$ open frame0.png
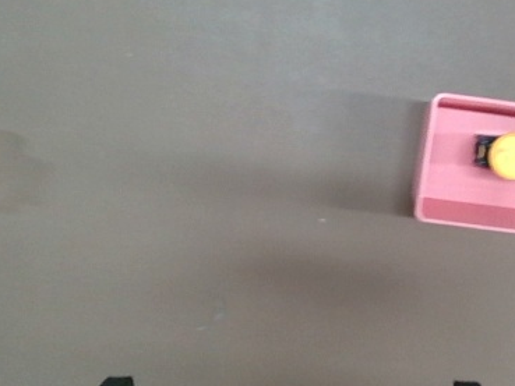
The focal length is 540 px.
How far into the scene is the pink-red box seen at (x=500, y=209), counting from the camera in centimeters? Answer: Approx. 49.4 centimetres
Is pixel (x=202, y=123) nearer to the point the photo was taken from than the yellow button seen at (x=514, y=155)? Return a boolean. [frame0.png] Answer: False
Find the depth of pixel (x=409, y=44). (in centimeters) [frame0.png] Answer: Approx. 48.9 centimetres
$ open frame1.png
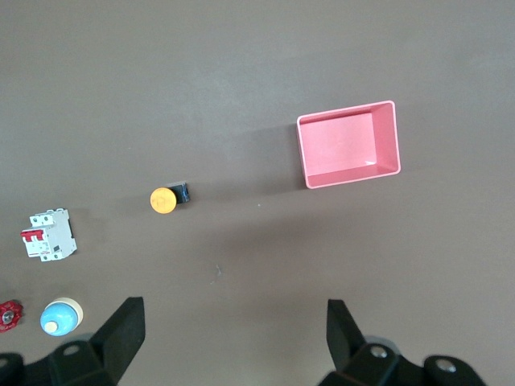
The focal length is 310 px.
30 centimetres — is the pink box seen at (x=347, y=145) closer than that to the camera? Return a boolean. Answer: False
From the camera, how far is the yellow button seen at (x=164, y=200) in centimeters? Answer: Approx. 45.8 centimetres
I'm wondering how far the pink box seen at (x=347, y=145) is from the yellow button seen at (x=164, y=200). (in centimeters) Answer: Approx. 31.2 centimetres
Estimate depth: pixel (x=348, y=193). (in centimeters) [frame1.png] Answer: Approx. 54.3 centimetres
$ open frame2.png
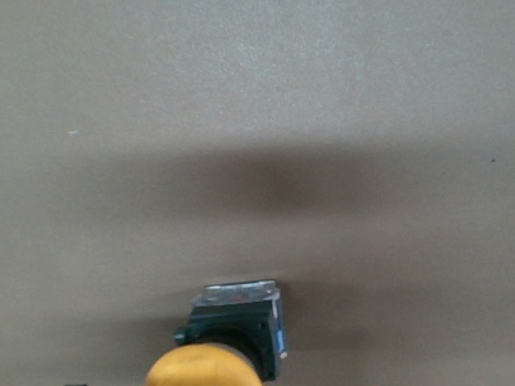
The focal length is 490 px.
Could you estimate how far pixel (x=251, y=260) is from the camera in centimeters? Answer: Approx. 21.5 centimetres
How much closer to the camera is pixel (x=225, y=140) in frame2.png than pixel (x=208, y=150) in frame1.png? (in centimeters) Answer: 31.7 centimetres
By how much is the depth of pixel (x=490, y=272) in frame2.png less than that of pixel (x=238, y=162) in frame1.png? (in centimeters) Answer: 32.2 centimetres
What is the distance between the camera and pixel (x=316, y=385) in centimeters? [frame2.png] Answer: Approx. 22.1 centimetres
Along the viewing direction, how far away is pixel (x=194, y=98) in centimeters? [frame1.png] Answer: Approx. 51.0 centimetres
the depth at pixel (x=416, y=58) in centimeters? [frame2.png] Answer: Approx. 19.7 centimetres
